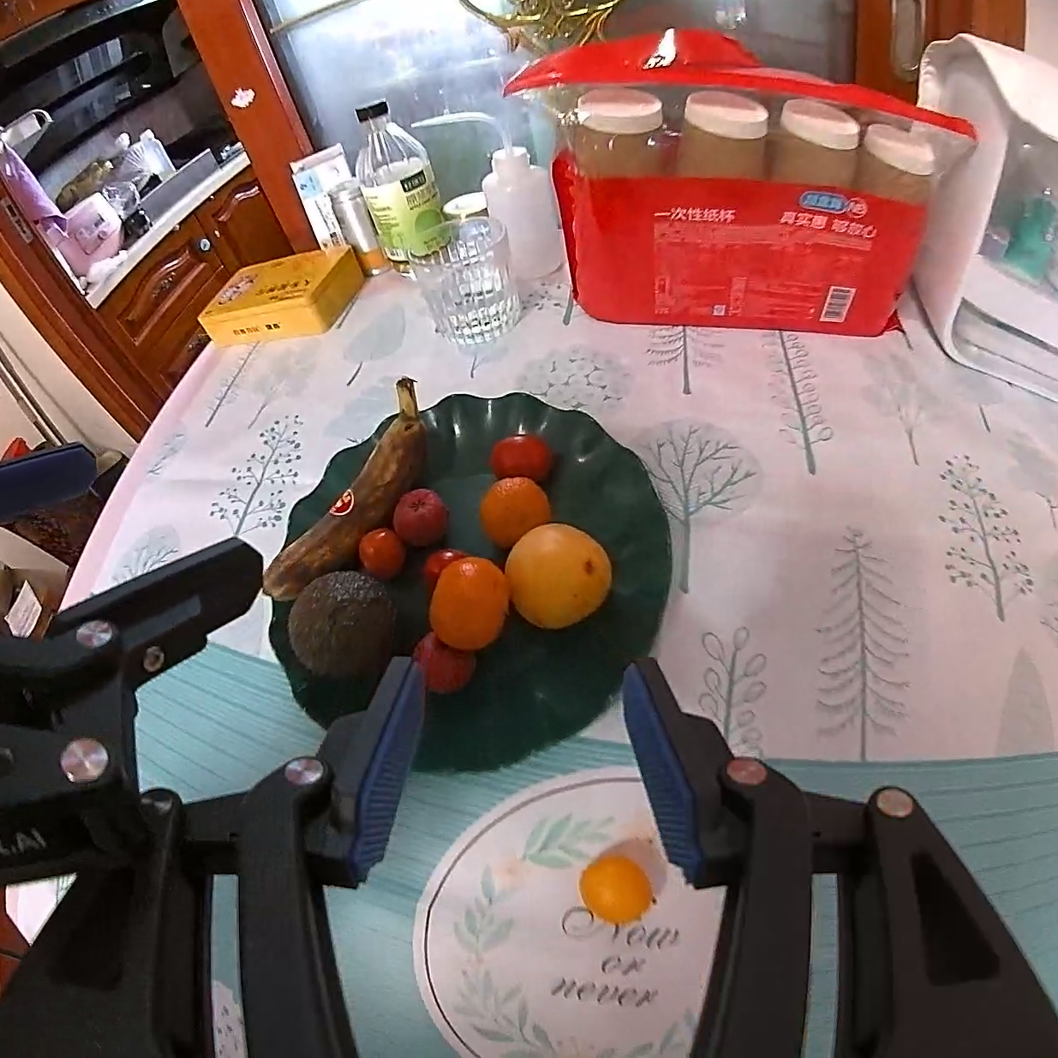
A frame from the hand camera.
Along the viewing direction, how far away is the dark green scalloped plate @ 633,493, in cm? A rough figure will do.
30 cm
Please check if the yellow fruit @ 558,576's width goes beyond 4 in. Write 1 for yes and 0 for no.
0
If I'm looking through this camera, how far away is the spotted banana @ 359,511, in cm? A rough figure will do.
31 cm
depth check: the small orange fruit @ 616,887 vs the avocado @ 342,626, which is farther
the avocado
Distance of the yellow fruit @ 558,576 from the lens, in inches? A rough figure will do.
10 in
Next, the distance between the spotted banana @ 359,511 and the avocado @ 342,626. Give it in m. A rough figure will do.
0.09 m
